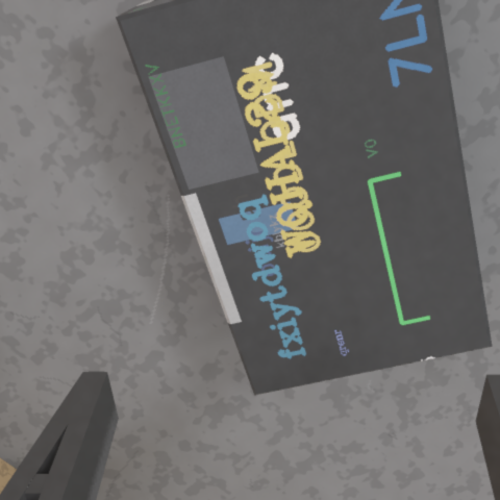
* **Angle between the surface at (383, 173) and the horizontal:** 0°
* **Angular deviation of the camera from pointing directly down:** 27°
